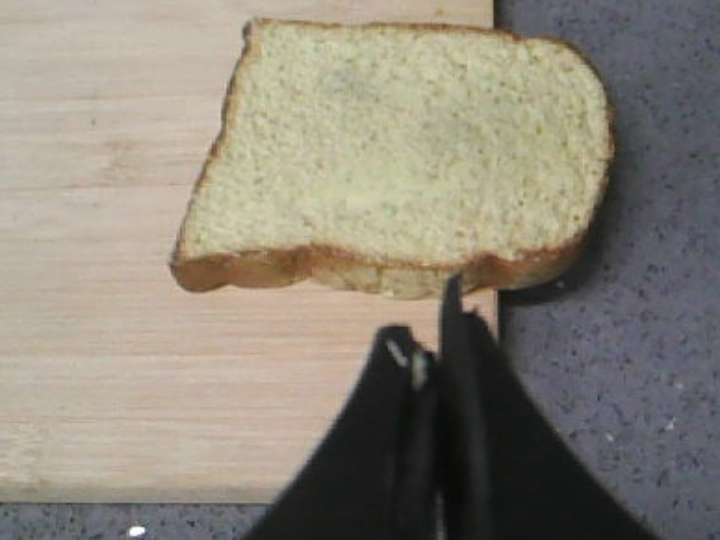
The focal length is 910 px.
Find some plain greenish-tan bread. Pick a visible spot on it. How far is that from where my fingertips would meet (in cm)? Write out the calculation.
Where the fingertips would meet: pixel (440, 392), depth ≈ 11.7 cm
Plain greenish-tan bread: pixel (388, 158), depth ≈ 31.6 cm
Ahead = object depth − fingertip depth = 31.6 − 11.7 = 19.9 cm
Right of the fingertips ≈ -1.3 cm
Down from the fingertips ≈ -2.6 cm
Distance = √(ahead² + right² + down²) = √(19.9² + (-1.3)² + (-2.6)²) = 20.1 cm
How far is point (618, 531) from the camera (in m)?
0.07
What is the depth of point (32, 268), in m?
0.32
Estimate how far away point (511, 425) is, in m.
0.09
